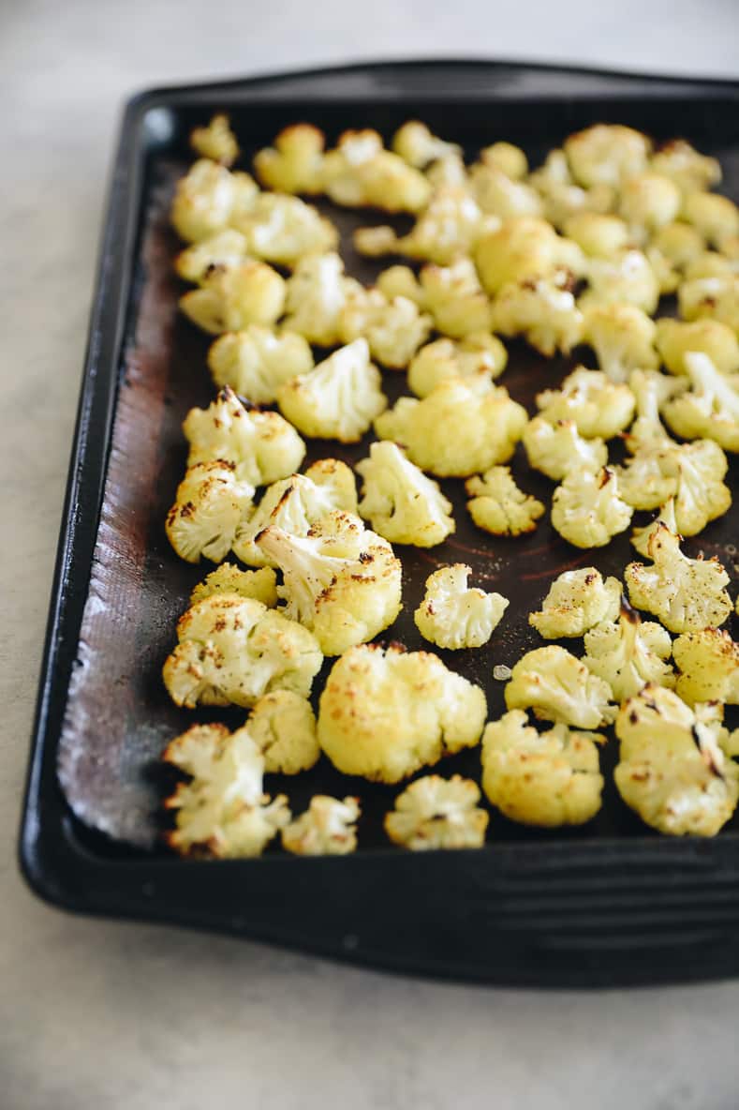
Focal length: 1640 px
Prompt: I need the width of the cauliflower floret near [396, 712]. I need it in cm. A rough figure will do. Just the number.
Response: 6

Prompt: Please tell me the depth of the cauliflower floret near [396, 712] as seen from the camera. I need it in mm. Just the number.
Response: 566

